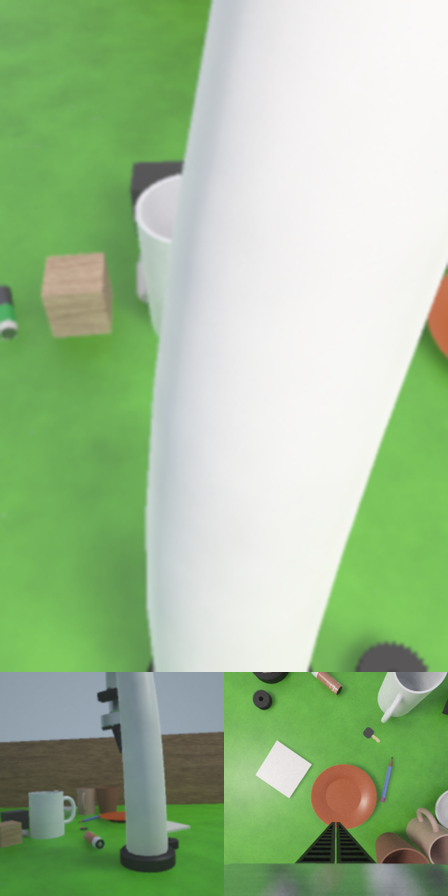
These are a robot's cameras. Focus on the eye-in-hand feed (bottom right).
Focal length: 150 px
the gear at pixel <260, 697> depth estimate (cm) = 33.9
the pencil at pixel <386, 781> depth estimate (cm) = 34.3
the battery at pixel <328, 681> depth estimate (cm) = 31.8
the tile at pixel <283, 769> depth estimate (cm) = 35.7
